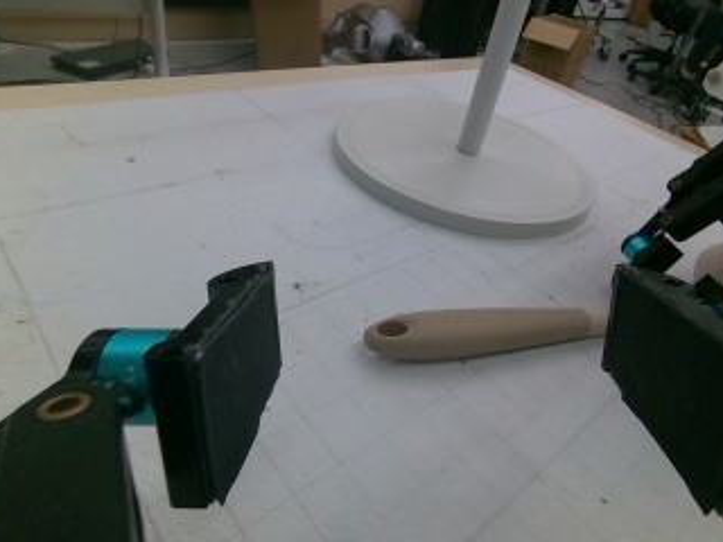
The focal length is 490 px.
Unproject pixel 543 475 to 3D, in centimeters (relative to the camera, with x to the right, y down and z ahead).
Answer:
(7.1, 8.0, 18.6)

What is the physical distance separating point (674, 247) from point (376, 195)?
0.602 feet

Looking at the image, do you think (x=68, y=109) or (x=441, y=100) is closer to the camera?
(x=68, y=109)

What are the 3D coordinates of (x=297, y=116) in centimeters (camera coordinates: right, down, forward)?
(-5.3, -13.0, 41.5)

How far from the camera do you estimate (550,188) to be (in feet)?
1.168

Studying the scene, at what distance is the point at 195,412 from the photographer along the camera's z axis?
7.0cm

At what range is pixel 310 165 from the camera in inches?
13.76

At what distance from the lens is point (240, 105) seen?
413 millimetres

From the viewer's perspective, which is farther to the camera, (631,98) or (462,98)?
(631,98)

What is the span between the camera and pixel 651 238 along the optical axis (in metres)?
0.276

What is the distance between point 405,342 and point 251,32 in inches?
105.83

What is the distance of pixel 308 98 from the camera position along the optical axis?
44.9 centimetres

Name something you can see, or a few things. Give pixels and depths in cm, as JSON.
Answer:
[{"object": "handle", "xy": [482, 333], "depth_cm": 22.3}]

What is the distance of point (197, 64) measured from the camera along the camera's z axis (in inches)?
87.69

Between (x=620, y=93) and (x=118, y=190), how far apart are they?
3405mm

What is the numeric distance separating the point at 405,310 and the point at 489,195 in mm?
129

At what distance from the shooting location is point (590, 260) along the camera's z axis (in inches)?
12.13

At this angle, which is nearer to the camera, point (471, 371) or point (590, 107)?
point (471, 371)
